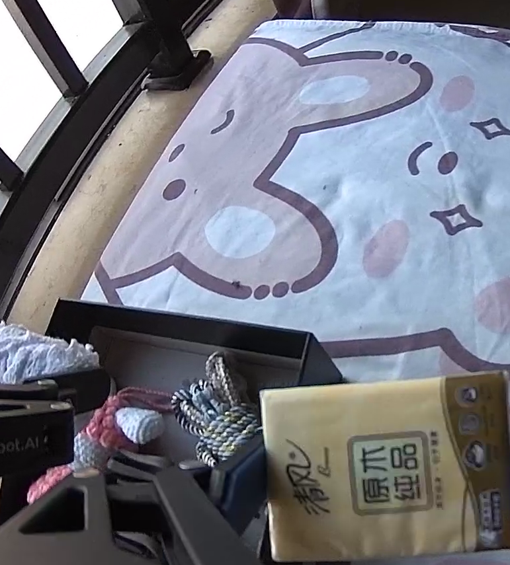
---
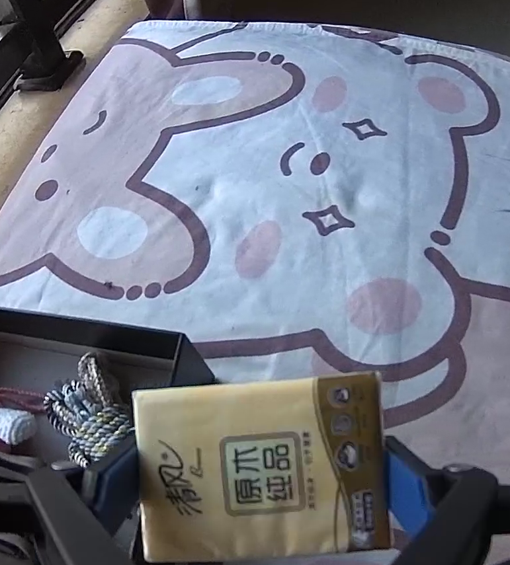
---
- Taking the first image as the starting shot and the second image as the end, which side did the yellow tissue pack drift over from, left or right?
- Right.
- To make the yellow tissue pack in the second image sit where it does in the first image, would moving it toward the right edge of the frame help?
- Yes.
